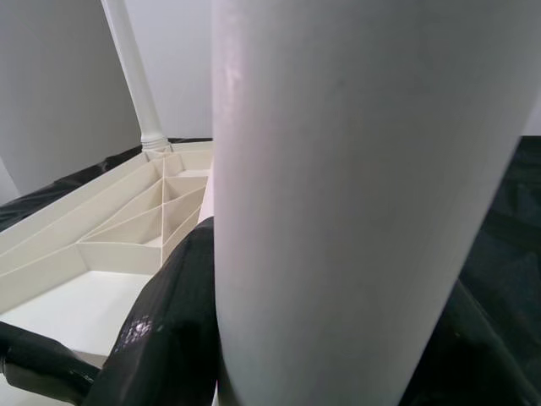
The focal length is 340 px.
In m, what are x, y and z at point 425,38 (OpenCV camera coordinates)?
(0.019, -0.019, 0.041)

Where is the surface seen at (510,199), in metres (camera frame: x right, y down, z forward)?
(0.312, 0.001, 0.442)

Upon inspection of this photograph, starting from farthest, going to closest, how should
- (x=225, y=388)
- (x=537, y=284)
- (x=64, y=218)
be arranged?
(x=64, y=218)
(x=537, y=284)
(x=225, y=388)

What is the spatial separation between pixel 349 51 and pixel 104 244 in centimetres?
38.8

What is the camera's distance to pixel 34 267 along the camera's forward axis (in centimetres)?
35.3

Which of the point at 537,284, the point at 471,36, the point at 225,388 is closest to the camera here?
the point at 471,36

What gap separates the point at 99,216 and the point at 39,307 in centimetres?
16.3

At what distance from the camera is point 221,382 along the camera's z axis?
0.062 meters

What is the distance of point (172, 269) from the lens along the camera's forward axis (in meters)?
0.066

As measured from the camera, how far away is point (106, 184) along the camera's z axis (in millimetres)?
545

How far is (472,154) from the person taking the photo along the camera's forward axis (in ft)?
0.158

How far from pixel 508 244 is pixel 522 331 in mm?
127

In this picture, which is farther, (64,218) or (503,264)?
(64,218)

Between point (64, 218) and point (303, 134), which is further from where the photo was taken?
point (64, 218)

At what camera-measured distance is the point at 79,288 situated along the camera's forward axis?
0.345m

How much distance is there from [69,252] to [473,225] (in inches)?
16.11

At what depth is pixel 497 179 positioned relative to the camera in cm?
5.5

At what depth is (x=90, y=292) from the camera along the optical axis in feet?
1.103

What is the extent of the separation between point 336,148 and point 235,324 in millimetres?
32

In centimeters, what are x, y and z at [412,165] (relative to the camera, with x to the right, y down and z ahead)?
(2.0, -0.5, 4.8)

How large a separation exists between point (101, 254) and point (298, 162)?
37.9cm

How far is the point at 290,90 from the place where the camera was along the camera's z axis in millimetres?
46
